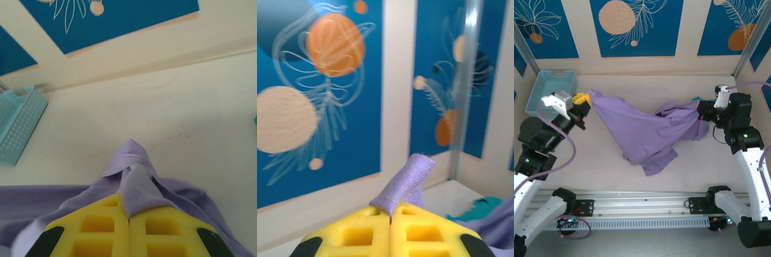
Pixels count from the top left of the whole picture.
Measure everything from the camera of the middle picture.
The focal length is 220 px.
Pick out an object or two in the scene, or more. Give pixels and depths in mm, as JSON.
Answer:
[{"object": "shirt", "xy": [405, 183], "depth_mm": 85}, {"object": "teal garment", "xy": [478, 209], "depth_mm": 740}]

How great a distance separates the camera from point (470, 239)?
0.061 m

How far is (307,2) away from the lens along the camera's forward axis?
52.7 cm

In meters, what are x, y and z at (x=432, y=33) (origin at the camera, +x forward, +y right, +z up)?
(0.774, 0.165, 0.333)

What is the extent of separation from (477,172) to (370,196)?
47.2 cm

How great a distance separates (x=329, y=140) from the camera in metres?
0.645

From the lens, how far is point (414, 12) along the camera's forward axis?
2.322 ft

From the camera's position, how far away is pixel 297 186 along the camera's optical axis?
62.3 centimetres

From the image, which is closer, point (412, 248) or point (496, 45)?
point (412, 248)

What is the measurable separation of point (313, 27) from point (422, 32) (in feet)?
1.213

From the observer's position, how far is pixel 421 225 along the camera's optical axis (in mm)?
71

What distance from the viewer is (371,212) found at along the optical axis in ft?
0.264

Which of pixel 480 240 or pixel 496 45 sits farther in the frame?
pixel 496 45

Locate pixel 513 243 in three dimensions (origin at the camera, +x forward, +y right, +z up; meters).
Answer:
(0.321, 0.189, -0.169)

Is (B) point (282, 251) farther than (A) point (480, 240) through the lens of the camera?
Yes

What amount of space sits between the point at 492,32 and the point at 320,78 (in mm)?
643

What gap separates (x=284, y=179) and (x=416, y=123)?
18.98 inches

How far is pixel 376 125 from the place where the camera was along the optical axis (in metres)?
0.731
